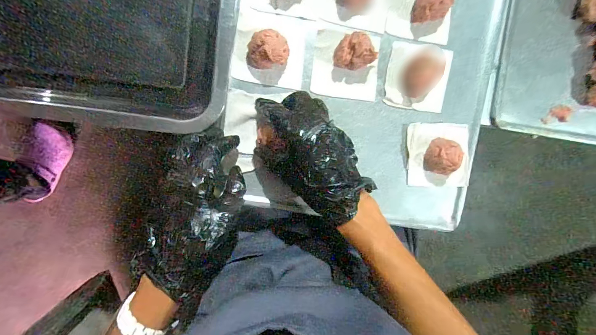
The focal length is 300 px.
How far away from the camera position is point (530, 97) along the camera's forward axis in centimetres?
38.6

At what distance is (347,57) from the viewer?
33.5 centimetres

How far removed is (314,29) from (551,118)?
0.34 m

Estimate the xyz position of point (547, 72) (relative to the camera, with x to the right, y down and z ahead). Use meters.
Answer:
(0.326, -0.124, 0.387)

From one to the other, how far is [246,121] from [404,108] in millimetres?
196

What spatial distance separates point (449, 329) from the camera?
0.859 feet

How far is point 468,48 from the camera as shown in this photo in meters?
0.38

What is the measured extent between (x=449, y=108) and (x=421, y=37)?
9.5cm

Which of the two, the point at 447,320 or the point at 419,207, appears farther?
the point at 419,207

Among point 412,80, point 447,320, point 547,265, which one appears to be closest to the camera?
point 447,320

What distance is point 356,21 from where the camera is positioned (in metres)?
0.36

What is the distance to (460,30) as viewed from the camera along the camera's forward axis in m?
0.38

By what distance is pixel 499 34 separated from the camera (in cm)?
37.6

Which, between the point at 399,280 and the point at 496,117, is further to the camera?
the point at 496,117

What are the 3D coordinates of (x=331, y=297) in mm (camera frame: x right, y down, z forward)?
(31, 119, 272)

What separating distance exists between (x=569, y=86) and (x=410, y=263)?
1.111 feet

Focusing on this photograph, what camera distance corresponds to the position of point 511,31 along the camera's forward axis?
14.82 inches

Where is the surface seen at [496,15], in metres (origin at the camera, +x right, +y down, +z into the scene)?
(0.250, -0.192, 0.375)

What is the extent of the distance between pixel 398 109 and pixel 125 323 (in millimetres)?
360

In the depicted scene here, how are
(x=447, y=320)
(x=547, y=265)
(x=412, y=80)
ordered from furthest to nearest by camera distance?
(x=547, y=265) > (x=412, y=80) > (x=447, y=320)

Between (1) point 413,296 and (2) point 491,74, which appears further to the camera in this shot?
(2) point 491,74

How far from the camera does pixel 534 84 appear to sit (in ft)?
1.26

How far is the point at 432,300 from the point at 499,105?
268mm
